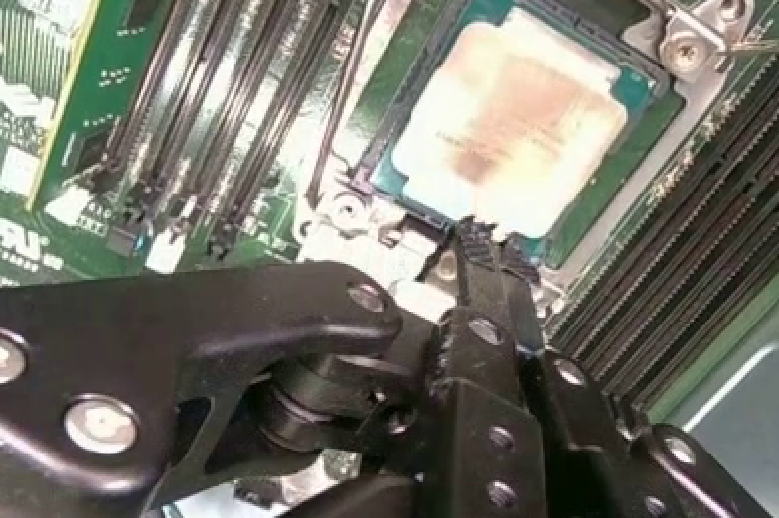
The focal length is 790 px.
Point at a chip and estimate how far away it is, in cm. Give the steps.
Location: (525, 120)
Edge pixels: (430, 81), (586, 180)
Apparent span = sqrt((586 - 430)^2 + (180 - 81)^2) = 185 px
Actual span ≈ 4.3 cm
Depth = focal length * actual span / apparent span = 790 * 4.3 / 185 = 18.4 cm
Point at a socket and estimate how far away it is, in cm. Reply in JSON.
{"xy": [382, 179], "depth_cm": 18.7}
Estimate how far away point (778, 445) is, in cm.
19.4
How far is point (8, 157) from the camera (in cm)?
19.0
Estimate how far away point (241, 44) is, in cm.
17.3
